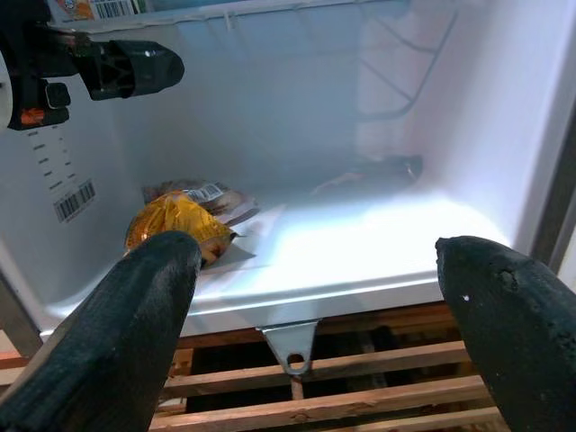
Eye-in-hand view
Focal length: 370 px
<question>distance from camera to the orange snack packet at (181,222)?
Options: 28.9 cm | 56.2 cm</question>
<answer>28.9 cm</answer>
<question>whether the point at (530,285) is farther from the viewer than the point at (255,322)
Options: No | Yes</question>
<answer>No</answer>
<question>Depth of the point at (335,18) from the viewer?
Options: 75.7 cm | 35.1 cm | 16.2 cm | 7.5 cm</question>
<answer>35.1 cm</answer>
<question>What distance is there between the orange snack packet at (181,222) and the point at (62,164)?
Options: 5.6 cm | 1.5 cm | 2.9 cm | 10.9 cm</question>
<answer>10.9 cm</answer>
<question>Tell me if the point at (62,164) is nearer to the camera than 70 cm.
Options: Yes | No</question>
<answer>Yes</answer>
